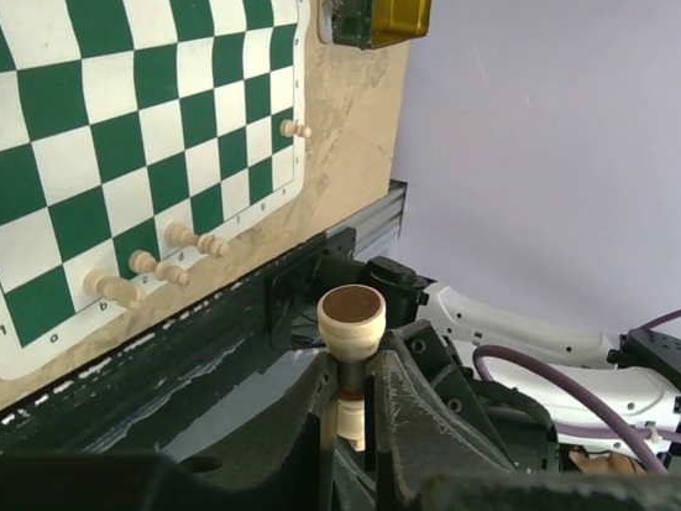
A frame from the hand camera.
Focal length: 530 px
depth from camera for the point at (492, 322)
Answer in a sentence.
The camera is 516 millimeters from the point at (492, 322).

Between the point at (88, 413) and the point at (528, 108), which is nearer the lens? Tell me briefly.
The point at (88, 413), I think.

Distance from the point at (438, 170) to the point at (239, 406)? Answer in a sentence.
The distance is about 478 millimeters.

Which one is more in the foreground, the point at (438, 170) or the point at (239, 406)? Answer in a sentence.
It's the point at (239, 406).

Depth estimate for the point at (556, 270), please. Tell me briefly.
Somewhere near 793 millimeters.

At what distance from the camera does the point at (616, 319) appear? Tell me briefly.
Depth: 773 millimeters.

